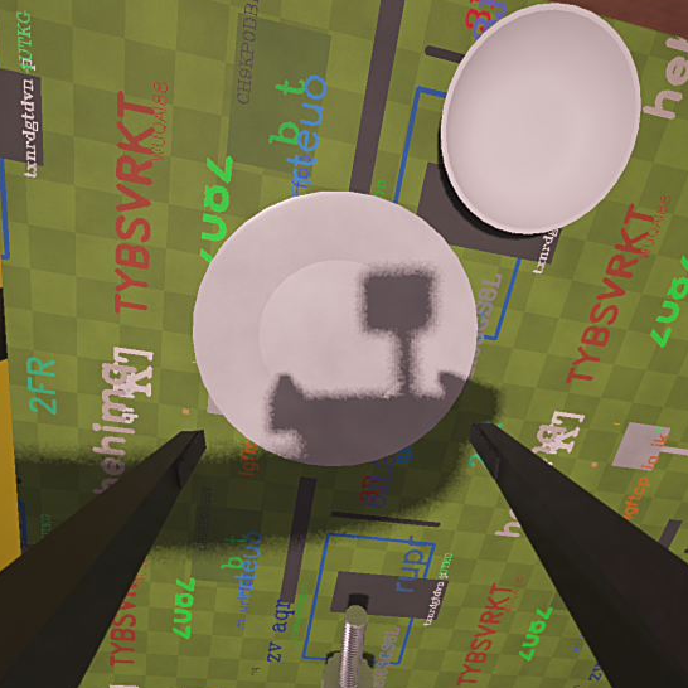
[INFO] the bolt at <349, 660> camera depth: 0.32 m
[INFO] the bowl at <541, 119> camera depth: 0.23 m
[INFO] the spot at pixel <437, 267> camera depth: 0.25 m
[INFO] the plate at <334, 328> camera depth: 0.26 m
